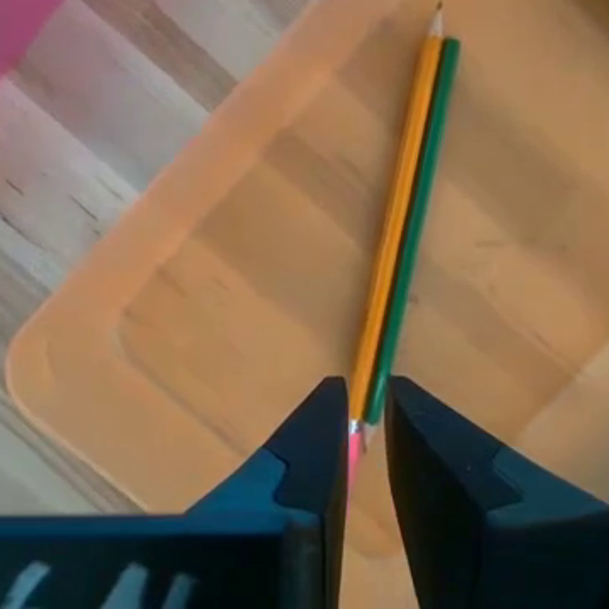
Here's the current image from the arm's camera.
- How far do I need to slide sideways to line up with the orange bin at (x=208, y=220)?
(A) 5.8 cm left (B) 5.8 cm right
- A
- If I wanted my jaws lined up with the pencil at (x=393, y=237), how far would I slide sideways?
- 2.0 cm right
- how far till the fingertips are even with the orange bin at (x=208, y=220)
(A) 6.2 cm (B) 13.3 cm
- B
